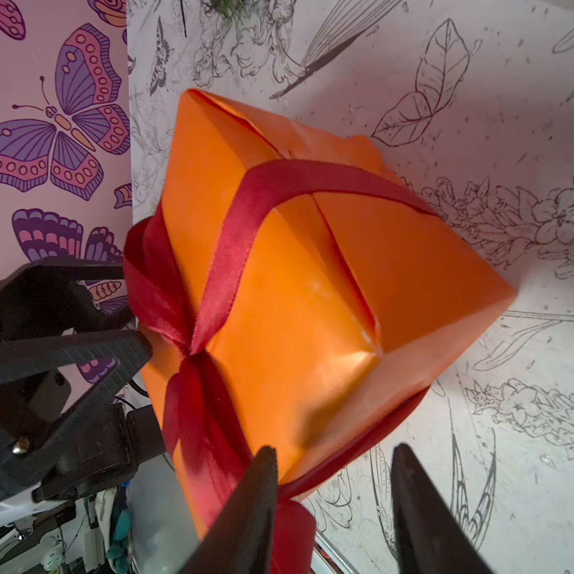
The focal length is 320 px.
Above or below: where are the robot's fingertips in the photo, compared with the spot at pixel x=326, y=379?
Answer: below
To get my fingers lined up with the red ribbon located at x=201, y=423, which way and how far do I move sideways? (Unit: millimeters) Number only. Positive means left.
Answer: +52
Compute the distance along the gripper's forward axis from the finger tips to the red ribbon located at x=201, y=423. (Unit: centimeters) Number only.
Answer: 2.8
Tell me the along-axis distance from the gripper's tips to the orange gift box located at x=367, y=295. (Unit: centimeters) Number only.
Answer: 1.4
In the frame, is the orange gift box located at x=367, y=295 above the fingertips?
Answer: yes
